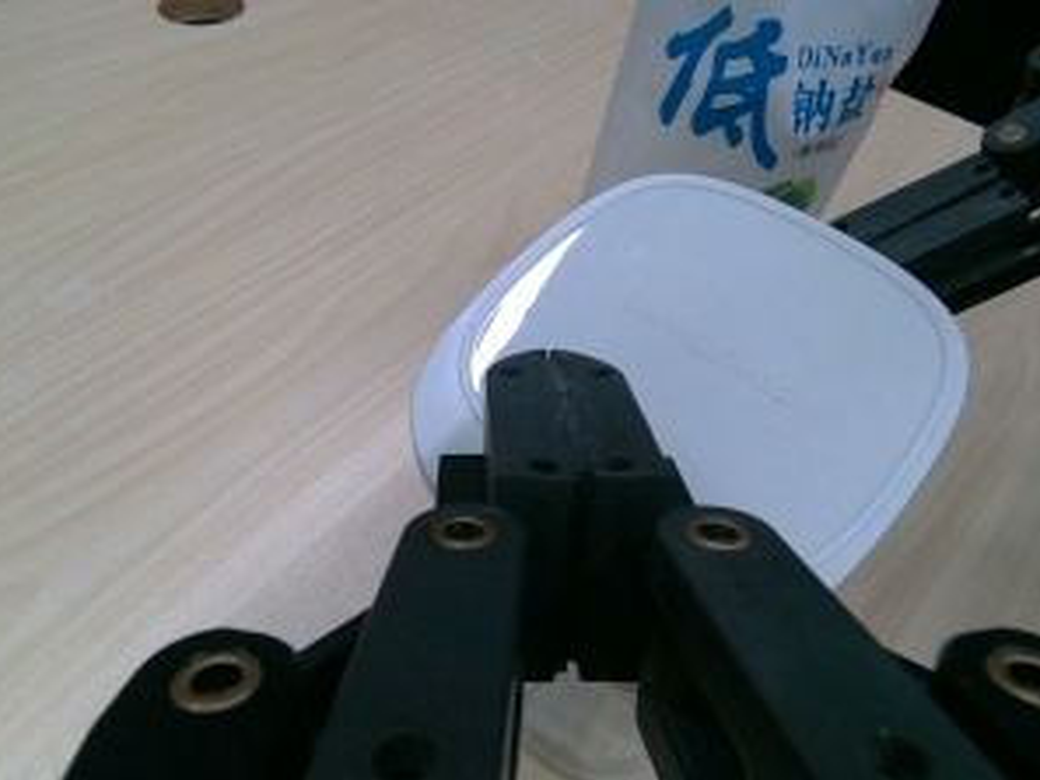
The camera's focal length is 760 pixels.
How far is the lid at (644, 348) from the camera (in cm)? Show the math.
True span ≈ 7.9 cm
Opposite edges: (470, 304), (952, 427)
Span in the image = √((952 − 470)² + (427 − 304)²) = 497 px
Depth = focal length × true span / span in the image = 760 × 7.9 / 497 = 12.1 cm
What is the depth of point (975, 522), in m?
0.258
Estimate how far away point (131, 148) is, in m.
0.349
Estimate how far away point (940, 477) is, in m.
0.269
